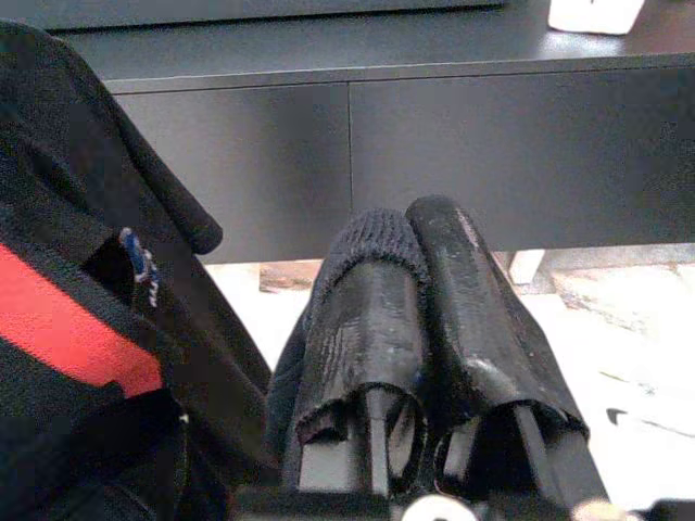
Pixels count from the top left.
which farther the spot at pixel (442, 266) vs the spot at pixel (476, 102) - the spot at pixel (476, 102)
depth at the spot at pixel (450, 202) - 8.5 cm
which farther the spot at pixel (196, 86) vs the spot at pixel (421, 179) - the spot at pixel (421, 179)
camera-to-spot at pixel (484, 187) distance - 63.6 cm
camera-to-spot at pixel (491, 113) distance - 55.0 cm
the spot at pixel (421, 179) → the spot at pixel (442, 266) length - 57.4 cm
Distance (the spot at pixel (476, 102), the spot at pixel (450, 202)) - 50.4 cm
